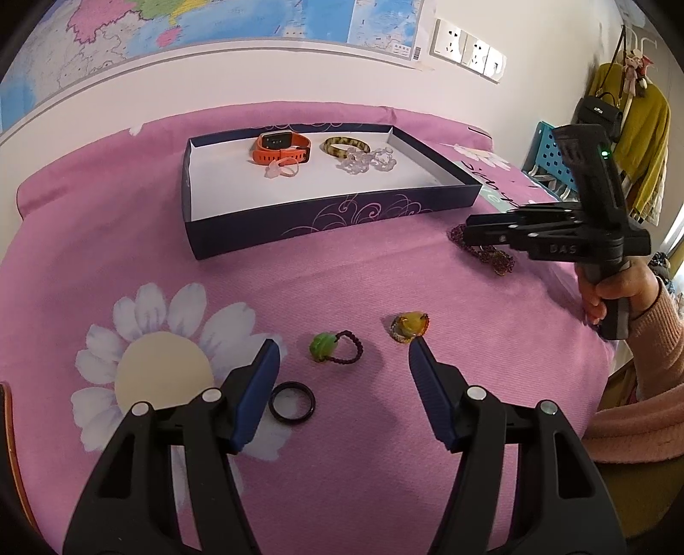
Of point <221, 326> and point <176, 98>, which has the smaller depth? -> point <221, 326>
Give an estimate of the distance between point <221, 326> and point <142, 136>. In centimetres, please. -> 33.7 centimetres
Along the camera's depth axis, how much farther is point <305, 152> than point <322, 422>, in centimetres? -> 15.8 centimetres
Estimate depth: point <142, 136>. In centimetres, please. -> 25.1 centimetres
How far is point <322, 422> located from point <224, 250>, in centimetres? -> 12.8 centimetres
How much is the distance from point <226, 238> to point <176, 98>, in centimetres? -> 30.3 centimetres
